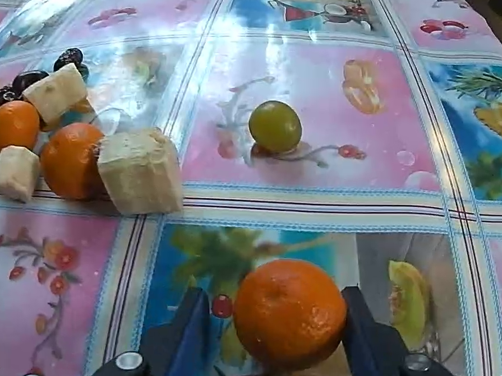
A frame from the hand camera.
The green fruit located at [274, 126] stays where it is. Does the orange located at [290, 312] need to move up or down in the image to get there?
Up.
Is the orange located at [290, 312] slimmer than 1cm? Yes or no?
No.
Moving the orange located at [290, 312] so it sits at the green fruit located at [274, 126]: farther from the camera, or closer to the camera?
Farther.
Is the green fruit located at [274, 126] narrow enough to fit between gripper fingers opened all the way to 5.1cm? Yes or no?
Yes.
